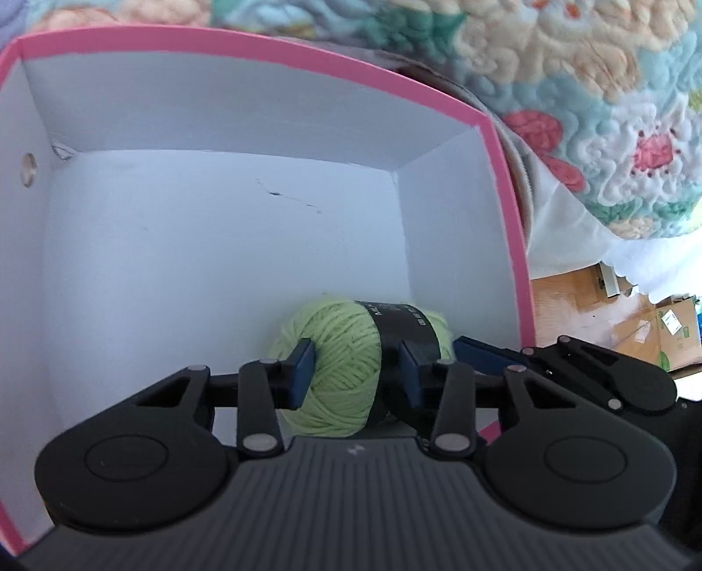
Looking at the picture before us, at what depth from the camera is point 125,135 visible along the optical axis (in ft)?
0.504

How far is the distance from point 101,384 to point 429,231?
25.8 centimetres

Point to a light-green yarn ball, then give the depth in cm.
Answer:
[342,360], 14.1 cm

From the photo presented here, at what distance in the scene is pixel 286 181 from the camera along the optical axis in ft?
0.761

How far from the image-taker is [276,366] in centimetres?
10.2

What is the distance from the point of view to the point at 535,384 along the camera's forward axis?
0.081 metres

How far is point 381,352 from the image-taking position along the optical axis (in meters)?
0.148

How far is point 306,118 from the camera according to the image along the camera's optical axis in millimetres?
187

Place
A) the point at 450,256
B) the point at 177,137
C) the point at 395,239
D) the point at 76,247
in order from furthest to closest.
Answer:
the point at 395,239 > the point at 450,256 > the point at 177,137 > the point at 76,247

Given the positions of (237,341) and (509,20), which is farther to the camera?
(237,341)

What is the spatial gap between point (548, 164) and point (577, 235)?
0.110 meters

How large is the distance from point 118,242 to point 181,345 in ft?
0.247

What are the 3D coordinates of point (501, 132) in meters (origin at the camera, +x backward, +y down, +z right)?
(-0.211, -0.103, 0.110)

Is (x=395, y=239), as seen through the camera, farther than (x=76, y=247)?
Yes

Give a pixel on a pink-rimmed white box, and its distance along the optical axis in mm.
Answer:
(263, 53), 123 mm

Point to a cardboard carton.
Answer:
[676,330]

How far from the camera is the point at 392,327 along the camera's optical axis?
0.501 feet

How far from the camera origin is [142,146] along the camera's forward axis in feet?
0.564

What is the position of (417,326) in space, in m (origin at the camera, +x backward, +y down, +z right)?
(-0.159, 0.028, 0.032)

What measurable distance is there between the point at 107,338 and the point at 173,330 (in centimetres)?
4.3
